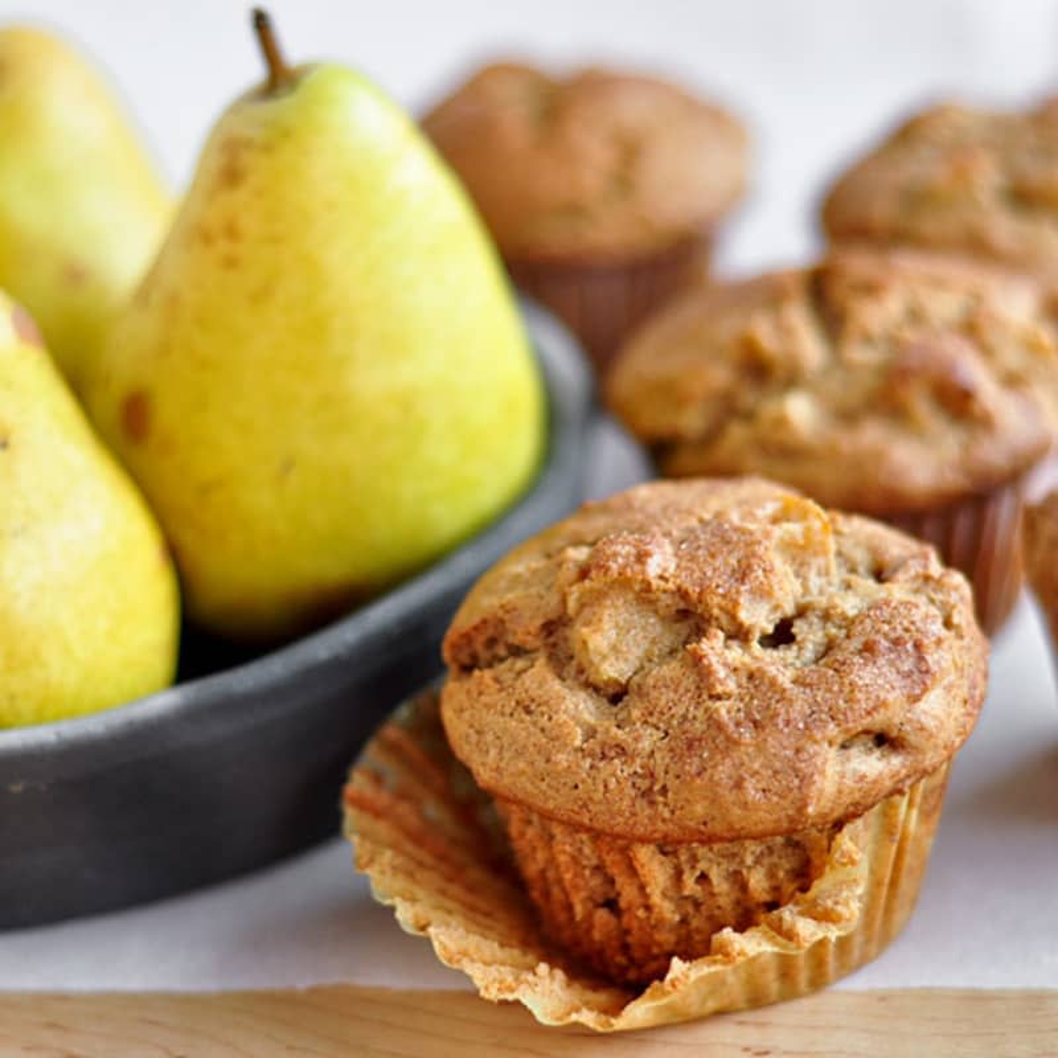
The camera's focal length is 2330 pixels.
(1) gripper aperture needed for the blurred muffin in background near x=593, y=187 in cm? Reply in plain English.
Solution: The width of the blurred muffin in background near x=593, y=187 is 6.6 cm.
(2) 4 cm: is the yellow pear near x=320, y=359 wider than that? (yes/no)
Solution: Yes
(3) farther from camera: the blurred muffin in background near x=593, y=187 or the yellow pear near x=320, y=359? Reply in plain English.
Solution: From the camera's viewpoint, the farther of the blurred muffin in background near x=593, y=187 and the yellow pear near x=320, y=359 is the blurred muffin in background.
